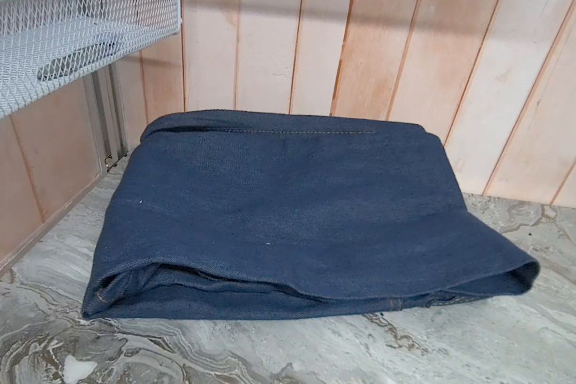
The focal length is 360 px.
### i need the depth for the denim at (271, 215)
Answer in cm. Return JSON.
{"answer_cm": 31}

